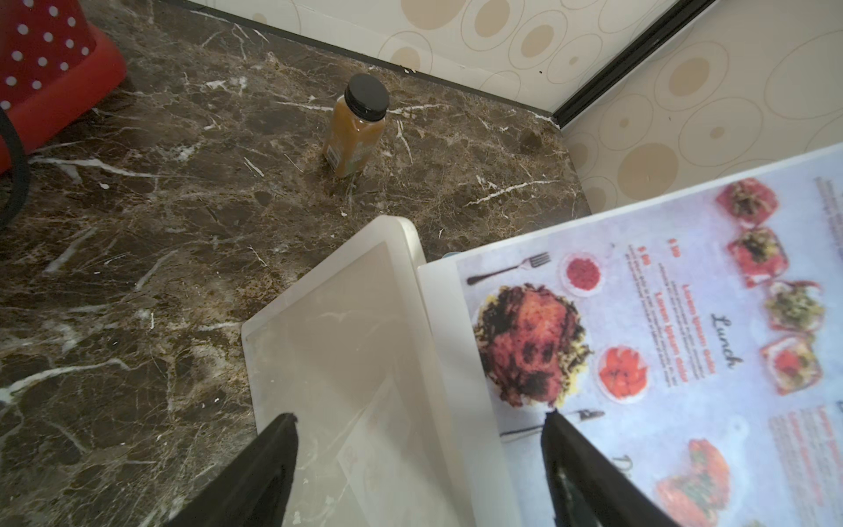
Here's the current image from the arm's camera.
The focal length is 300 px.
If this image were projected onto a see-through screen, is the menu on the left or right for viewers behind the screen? Left.
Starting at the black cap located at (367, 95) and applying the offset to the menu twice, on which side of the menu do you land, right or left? Right.
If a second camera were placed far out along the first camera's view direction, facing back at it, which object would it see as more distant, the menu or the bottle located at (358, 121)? The menu.
